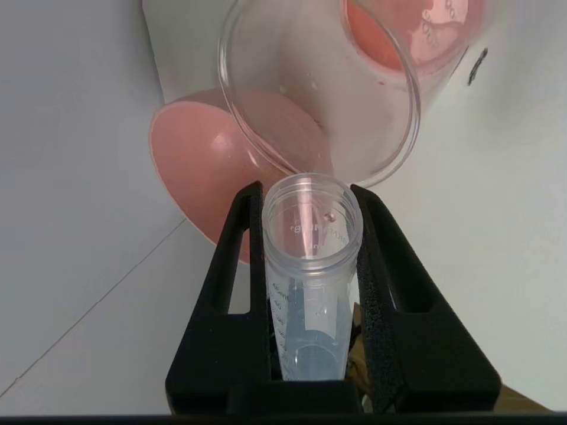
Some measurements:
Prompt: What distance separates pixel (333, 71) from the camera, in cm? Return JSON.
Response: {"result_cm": 24.7}

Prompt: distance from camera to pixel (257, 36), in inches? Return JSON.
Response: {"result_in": 10.2}

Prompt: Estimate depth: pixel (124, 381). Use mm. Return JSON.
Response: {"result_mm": 530}

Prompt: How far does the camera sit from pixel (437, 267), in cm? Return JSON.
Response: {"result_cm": 31.4}

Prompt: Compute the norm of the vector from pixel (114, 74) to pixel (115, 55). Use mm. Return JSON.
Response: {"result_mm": 14}

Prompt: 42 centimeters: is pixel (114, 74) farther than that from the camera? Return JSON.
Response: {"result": false}

